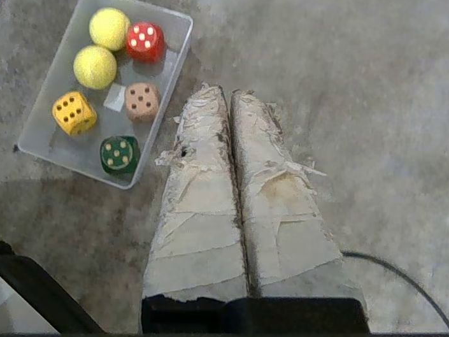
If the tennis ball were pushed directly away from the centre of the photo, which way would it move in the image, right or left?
Left
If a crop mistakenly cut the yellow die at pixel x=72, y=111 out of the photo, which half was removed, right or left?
Left
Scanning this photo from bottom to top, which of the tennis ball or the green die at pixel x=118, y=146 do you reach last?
The tennis ball
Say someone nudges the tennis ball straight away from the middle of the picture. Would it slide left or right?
Left
